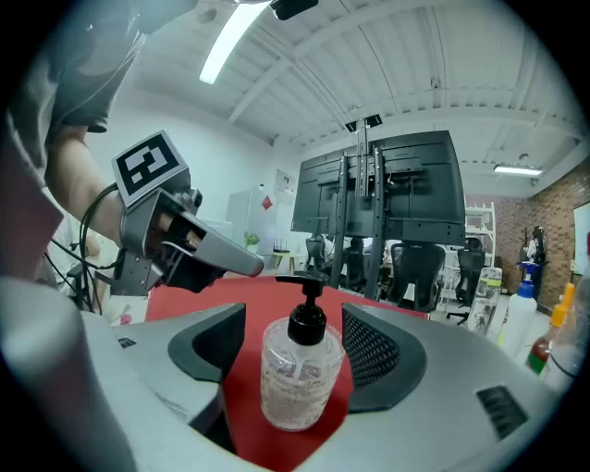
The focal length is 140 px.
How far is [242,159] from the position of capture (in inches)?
83.97

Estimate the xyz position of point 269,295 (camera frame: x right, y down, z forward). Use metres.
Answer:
(-0.086, 0.203, 0.452)

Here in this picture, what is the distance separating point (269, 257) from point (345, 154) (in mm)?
1688

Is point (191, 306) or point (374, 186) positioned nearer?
point (191, 306)

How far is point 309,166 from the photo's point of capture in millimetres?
1223

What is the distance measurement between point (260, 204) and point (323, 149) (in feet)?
6.051

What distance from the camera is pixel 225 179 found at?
1.963 meters

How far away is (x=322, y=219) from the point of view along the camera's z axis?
1025 mm

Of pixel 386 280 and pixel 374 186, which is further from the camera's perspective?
pixel 386 280

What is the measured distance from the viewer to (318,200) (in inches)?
42.71

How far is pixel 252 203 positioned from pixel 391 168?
1.504 m

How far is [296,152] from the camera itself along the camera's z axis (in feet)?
9.147

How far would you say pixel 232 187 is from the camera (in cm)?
205.1

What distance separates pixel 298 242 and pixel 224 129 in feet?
8.297

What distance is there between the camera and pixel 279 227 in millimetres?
2579

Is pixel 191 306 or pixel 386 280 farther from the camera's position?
pixel 386 280

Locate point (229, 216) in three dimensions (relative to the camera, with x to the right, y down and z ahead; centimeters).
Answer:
(-94.2, -28.8, 191.0)
